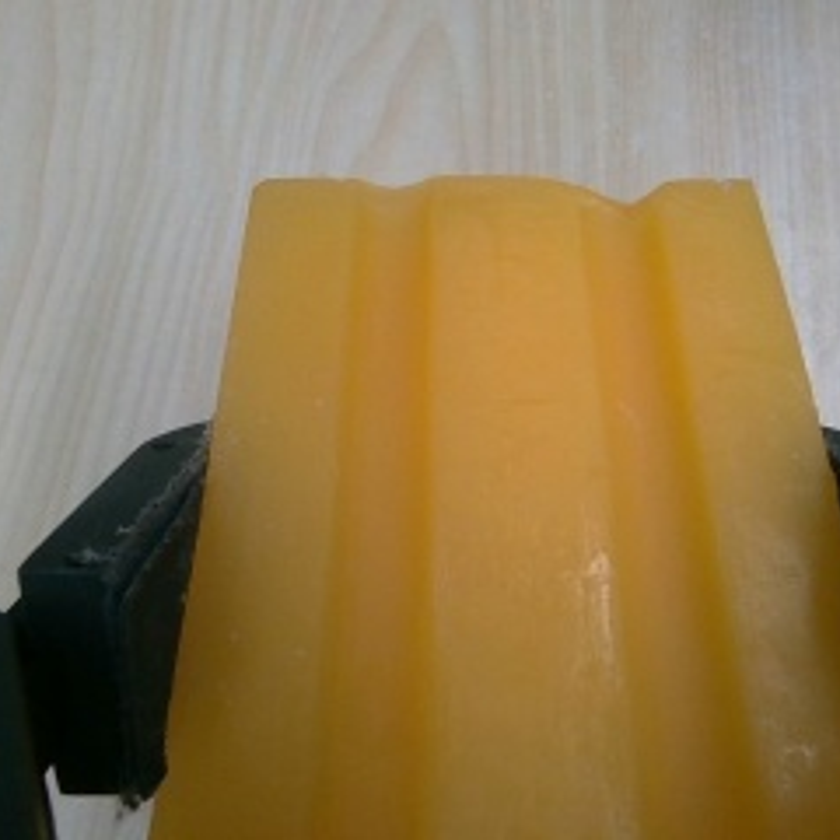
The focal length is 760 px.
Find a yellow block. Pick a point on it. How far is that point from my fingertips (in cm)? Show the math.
Where the fingertips would meet: pixel (502, 470), depth: about 11.4 cm
Yellow block: pixel (526, 642), depth: about 7.3 cm
Ahead = object depth - fingertip depth = 7.3 - 11.4 = -4.1 cm
Right of the fingertips: about -0.1 cm
Down from the fingertips: about 1.4 cm
Straight-line distance = sqrt(ahead^2 + right^2 + down^2) = sqrt((-4.1)^2 + (-0.1)^2 + 1.4^2) = 4.3 cm
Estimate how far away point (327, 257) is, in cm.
9.1
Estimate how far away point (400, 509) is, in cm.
7.8
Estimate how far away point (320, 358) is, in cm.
8.5
